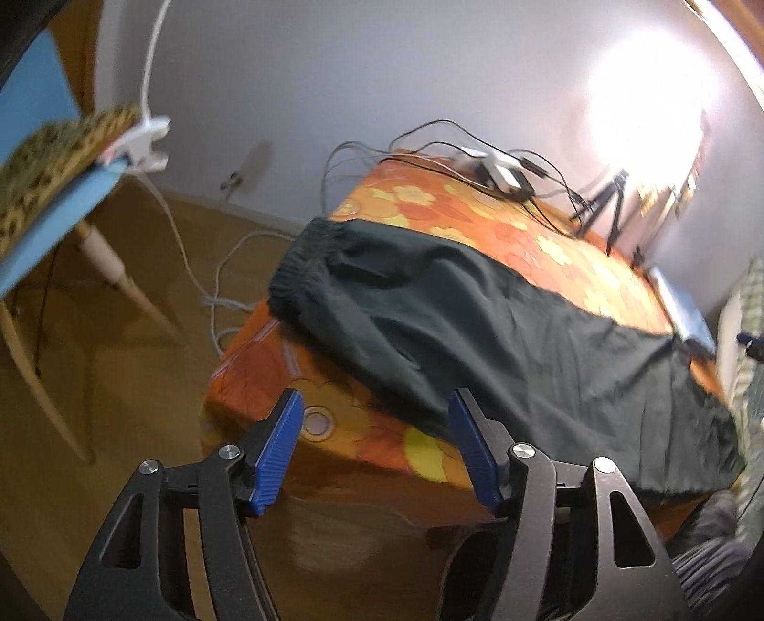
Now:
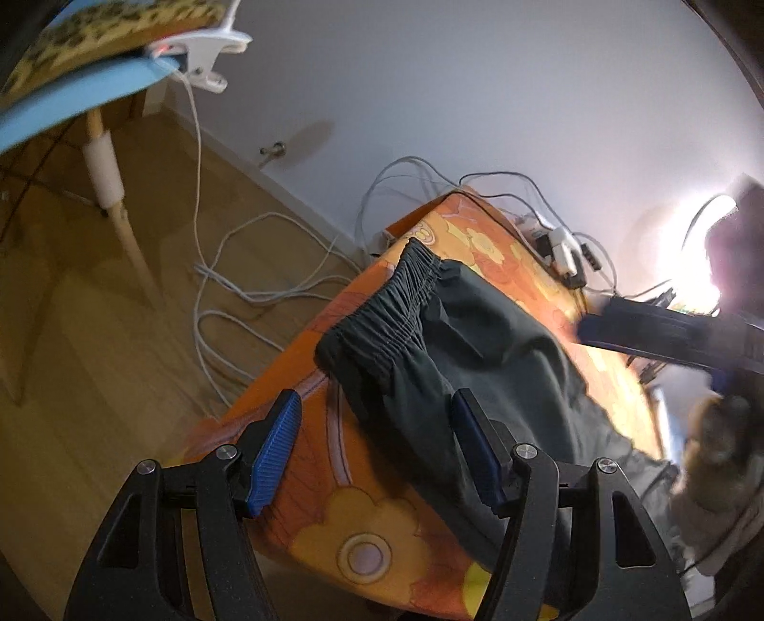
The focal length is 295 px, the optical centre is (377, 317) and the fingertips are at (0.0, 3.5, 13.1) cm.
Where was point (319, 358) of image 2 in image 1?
[272, 312]
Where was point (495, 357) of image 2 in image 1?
[398, 274]
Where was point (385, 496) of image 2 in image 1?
[325, 381]
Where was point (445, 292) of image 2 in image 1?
[342, 243]
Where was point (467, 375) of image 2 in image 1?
[383, 293]
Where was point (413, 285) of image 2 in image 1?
[312, 247]
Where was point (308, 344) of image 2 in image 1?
[263, 306]
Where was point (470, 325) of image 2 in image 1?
[369, 258]
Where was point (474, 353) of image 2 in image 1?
[379, 276]
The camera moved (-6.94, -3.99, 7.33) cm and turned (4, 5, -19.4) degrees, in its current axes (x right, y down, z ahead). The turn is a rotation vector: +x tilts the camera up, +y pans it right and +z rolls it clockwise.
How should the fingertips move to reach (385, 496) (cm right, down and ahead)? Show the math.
In image 1: (325, 381)
Lens distortion: too large to triangulate
Depth ≈ 11.3 cm
Right of the camera ≈ 0.3 cm
Down from the camera ≈ 7.9 cm
From the fingertips = (right, down, depth) - fingertips = (0.3, 7.9, 11.3) - (0.0, 3.5, 13.1) = (0.3, 4.4, -1.8) cm
Would the fingertips close on that exact spot? no
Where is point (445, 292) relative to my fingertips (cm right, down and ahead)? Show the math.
In image 1: (342, 243)
Lens distortion: small
With the camera's turn undone = (342, 243) rotated by (-4, -5, 19.4) degrees = (340, 252)
Parallax in x = 340 - 445 = -105 px
Pixels from centre = 340 - 377 = -37 px
Depth = (focal length * move right - pixels from centre * move ahead) / parallax = (295 * (-6.94) - (-37) * 7.33) / (-105) = (-2047.3 - (-271.21)) / (-105) = -1776.09 / (-105) = 16.9 cm
Right of the camera = (x - centre x) * depth / focal length = (445 - 377) * 16.9 / 295 = 3.9 cm
Down from the camera = (y - centre y) * depth / focal length = (292 - 317) * 16.9 / 295 = -1.4 cm
From the fingertips = (right, down, depth) - fingertips = (3.9, -1.4, 16.9) - (0.0, 3.5, 13.1) = (3.9, -4.9, 3.8) cm
Would the fingertips close on that exact spot? no
